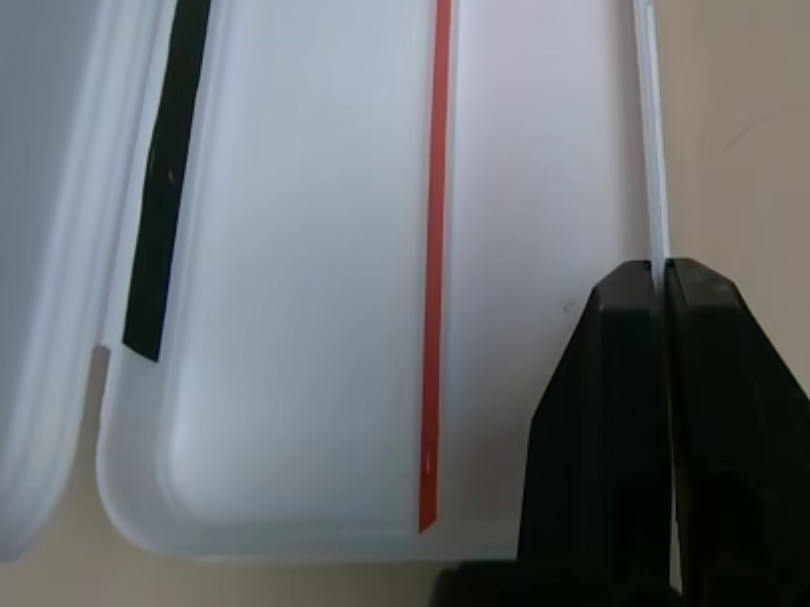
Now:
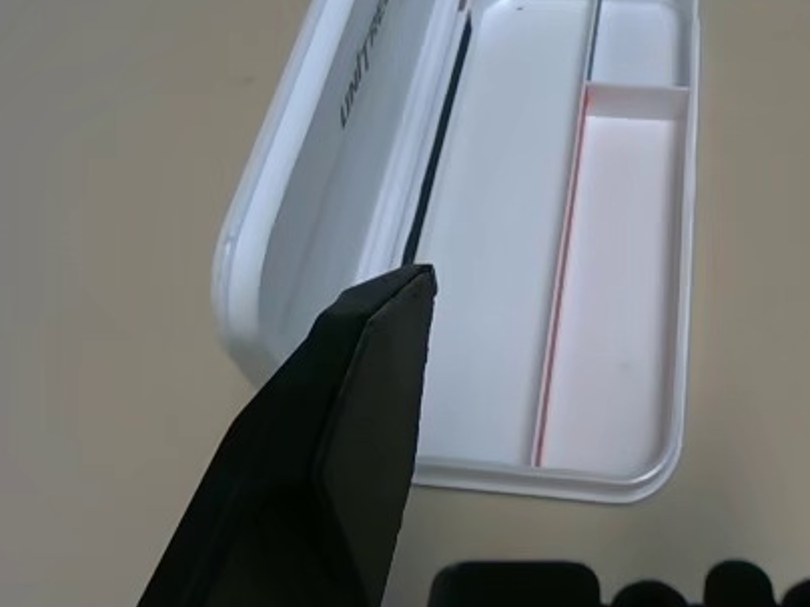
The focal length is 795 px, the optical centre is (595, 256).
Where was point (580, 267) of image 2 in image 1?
[468, 142]
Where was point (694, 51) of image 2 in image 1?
out of view
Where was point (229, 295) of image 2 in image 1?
out of view
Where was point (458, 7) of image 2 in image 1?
out of view
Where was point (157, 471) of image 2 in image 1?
out of view
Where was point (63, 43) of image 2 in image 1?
out of view
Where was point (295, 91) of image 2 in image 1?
out of view
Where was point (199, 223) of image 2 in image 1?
out of view
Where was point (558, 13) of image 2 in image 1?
out of view
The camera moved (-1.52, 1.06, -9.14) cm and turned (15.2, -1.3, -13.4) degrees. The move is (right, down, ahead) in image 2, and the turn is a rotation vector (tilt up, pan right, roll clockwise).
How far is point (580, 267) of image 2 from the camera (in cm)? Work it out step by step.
Match in image 1: (468, 142)
Lens distortion: small
Without the rotation = (468, 142) rotated by (-15.2, 1.3, 13.4) degrees = (492, 328)
Parallax in x = 492 − 580 = -88 px
Pixels from centre = 492 − 595 = -103 px
Depth = (focal length × move right − pixels from centre × move ahead) / parallax = (795 × (-1.52) − (-103) × (-9.14)) / (-88) = (-1208.4 − 941.42) / (-88) = -2149.82 / (-88) = 24.4 cm
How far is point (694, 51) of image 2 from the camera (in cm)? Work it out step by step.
Match in image 1: out of view, so can't triangulate
Depth by eye ≈ 29.1 cm
